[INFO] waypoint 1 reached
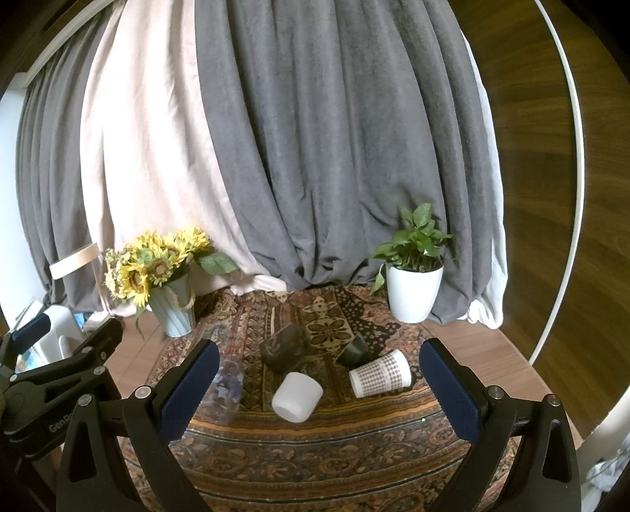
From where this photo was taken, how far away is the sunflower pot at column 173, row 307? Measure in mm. 522mm
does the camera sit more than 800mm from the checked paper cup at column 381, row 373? Nope
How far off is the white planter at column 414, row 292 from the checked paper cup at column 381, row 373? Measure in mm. 223mm
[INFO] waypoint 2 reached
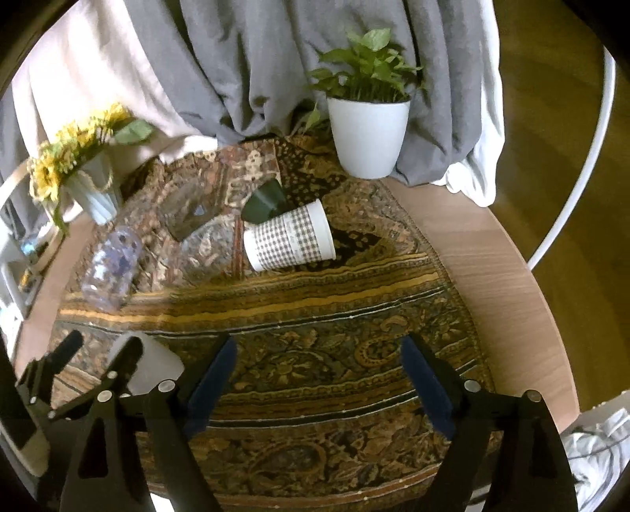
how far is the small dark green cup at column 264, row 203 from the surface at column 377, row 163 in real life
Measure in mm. 223mm
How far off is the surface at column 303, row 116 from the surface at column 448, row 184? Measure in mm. 334mm
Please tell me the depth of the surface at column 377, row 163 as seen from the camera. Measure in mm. 395mm
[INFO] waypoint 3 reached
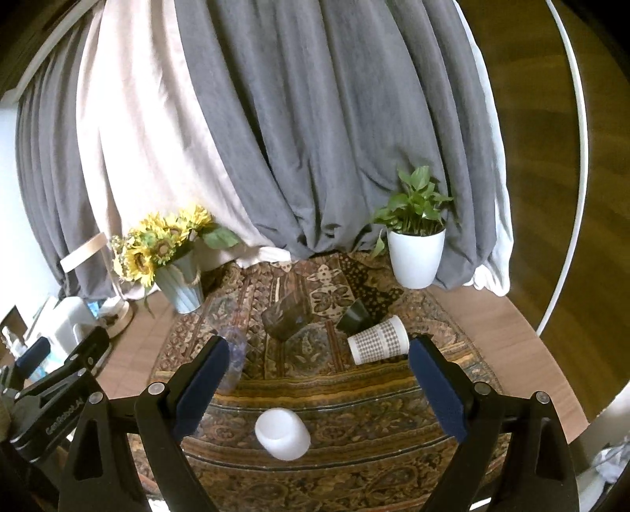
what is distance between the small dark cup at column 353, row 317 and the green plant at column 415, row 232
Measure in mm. 233mm
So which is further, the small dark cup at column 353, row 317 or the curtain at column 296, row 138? The curtain
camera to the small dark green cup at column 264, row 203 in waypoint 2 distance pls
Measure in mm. 307mm
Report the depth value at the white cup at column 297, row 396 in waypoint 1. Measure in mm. 337mm
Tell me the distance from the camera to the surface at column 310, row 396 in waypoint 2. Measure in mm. 203mm
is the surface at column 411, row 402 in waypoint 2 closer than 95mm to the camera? Nope
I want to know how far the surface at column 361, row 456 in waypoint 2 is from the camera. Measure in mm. 164mm
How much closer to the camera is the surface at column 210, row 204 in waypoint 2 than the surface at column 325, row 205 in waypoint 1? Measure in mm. 197mm
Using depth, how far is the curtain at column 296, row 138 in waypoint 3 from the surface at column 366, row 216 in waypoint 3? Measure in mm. 269mm
